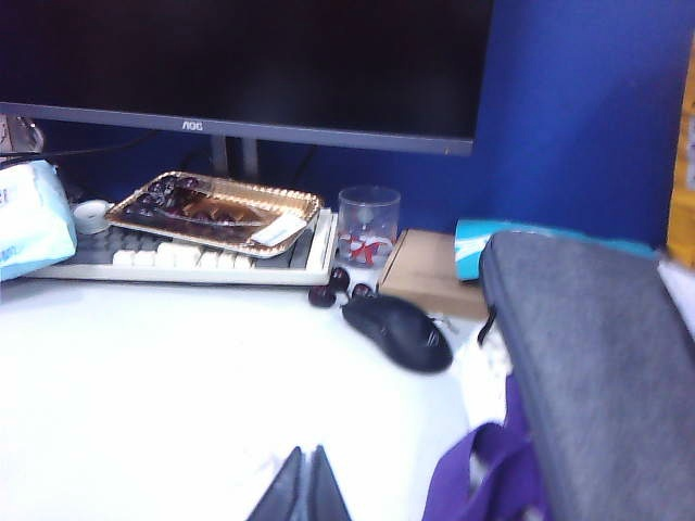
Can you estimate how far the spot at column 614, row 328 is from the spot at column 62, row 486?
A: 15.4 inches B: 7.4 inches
A
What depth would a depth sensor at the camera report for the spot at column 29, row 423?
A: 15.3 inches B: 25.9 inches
A
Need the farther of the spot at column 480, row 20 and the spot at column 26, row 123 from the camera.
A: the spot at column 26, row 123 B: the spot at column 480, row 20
A
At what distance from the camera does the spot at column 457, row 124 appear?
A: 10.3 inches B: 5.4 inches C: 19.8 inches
C
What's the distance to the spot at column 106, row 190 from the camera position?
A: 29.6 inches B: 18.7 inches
A
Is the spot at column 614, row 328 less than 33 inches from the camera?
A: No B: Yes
B
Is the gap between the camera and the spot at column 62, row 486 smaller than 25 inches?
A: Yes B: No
A
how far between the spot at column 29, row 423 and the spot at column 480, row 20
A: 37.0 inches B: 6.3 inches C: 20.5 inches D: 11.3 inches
C
